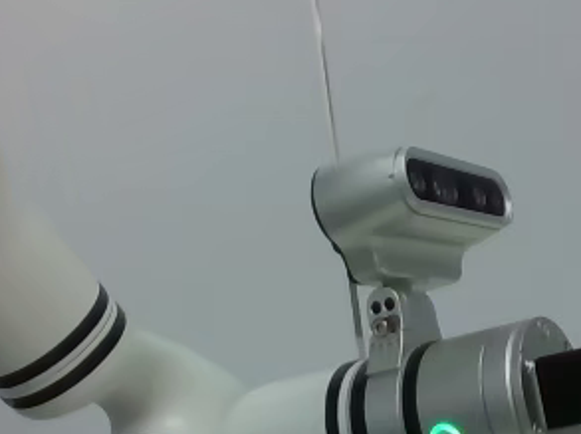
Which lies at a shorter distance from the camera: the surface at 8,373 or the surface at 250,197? the surface at 8,373
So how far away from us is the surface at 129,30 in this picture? 82 cm
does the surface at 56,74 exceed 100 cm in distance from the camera no
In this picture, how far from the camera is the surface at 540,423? 47 cm
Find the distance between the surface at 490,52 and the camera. 83 cm
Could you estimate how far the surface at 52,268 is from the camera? 53 cm
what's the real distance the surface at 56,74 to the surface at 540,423 47 cm
